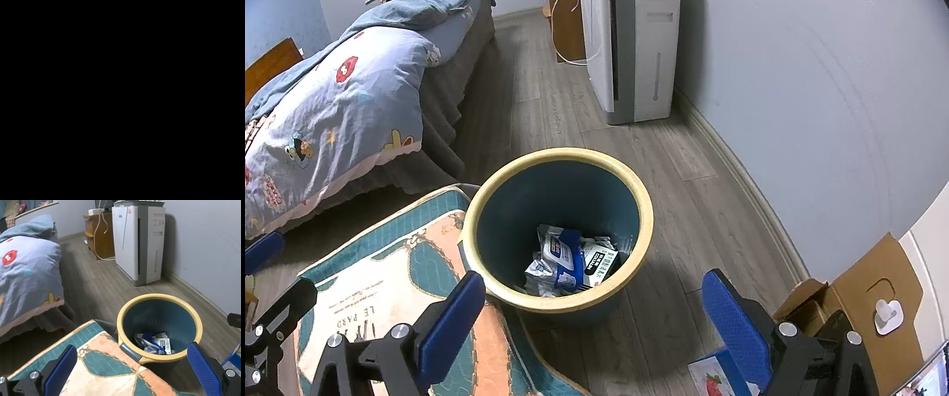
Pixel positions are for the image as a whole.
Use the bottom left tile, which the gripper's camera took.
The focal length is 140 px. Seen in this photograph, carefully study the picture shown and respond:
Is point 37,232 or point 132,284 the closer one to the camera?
point 37,232

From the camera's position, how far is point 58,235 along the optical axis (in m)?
2.54

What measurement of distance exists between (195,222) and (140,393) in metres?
0.84

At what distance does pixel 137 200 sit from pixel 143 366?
3.152ft

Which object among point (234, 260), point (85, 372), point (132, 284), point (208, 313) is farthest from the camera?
point (132, 284)

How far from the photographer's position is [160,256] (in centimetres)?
93.1

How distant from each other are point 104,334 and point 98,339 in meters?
0.03

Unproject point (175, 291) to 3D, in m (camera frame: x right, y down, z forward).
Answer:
(0.397, -0.055, 0.938)

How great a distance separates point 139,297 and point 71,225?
2793mm

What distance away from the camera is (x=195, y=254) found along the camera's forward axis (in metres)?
0.71

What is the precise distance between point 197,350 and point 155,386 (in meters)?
0.25

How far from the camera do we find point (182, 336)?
473 millimetres

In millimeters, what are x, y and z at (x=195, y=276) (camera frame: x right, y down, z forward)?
(472, -146, 779)

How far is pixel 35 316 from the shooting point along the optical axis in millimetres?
496

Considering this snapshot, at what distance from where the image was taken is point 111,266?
1303mm

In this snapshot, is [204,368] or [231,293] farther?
[231,293]

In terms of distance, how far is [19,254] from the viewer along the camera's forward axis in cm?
39.6

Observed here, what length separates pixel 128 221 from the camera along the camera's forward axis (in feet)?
2.53

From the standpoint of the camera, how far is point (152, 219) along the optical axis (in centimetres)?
73.4

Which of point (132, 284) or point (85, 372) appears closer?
point (85, 372)

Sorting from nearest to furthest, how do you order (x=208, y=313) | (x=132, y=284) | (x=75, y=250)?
(x=208, y=313) < (x=132, y=284) < (x=75, y=250)

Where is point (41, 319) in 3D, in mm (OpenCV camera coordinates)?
(-339, 84, 512)

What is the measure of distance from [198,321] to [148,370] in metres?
0.21
